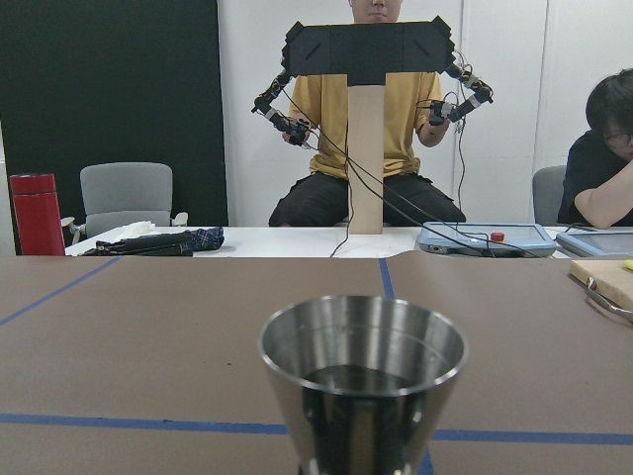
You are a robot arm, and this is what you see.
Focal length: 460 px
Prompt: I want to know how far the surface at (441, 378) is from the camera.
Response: 0.19 m

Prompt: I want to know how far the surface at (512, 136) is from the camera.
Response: 2.40 m

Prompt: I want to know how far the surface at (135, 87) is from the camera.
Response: 2.30 m

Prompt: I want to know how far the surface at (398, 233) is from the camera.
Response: 1.28 m

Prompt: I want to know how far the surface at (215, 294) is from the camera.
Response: 0.54 m

